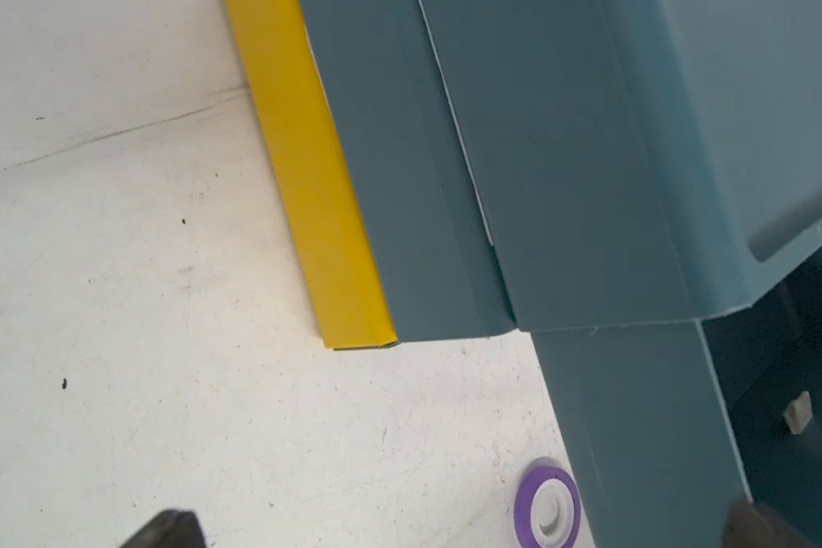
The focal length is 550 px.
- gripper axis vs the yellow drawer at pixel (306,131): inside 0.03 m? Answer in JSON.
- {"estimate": false}
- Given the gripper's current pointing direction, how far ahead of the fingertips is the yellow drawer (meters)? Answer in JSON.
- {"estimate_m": 0.171}
